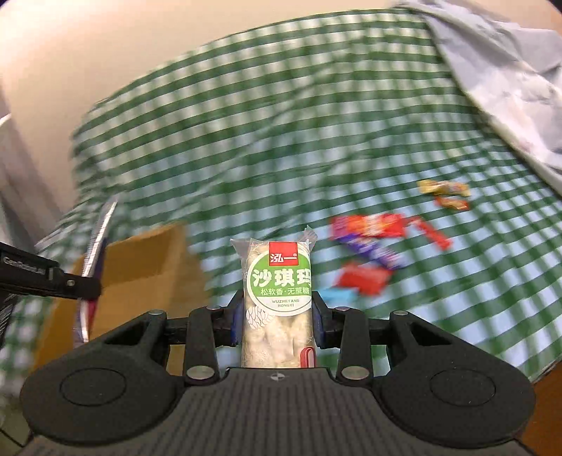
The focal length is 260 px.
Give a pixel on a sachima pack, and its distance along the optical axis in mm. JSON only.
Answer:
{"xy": [278, 298], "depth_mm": 125}

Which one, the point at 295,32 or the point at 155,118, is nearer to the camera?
the point at 295,32

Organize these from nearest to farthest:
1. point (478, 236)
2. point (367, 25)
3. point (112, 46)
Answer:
1. point (478, 236)
2. point (367, 25)
3. point (112, 46)

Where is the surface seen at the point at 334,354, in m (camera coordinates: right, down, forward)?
(0.067, 0.147, 0.293)

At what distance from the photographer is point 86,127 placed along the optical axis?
1.949 ft

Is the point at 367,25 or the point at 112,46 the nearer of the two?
the point at 367,25

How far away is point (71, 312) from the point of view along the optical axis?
0.386 metres

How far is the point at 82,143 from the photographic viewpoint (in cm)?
60.4

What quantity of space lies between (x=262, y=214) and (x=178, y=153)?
0.296m

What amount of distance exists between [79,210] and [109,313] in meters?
0.358

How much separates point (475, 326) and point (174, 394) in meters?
0.375

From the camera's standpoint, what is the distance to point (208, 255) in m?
0.554

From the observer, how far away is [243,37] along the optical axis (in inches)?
21.16

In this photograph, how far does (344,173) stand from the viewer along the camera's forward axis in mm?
567

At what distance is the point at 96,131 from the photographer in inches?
23.69

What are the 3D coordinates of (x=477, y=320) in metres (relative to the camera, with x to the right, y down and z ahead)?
(0.273, 0.119, 0.271)

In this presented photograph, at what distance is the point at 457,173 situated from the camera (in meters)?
0.521

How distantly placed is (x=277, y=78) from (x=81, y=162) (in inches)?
25.34
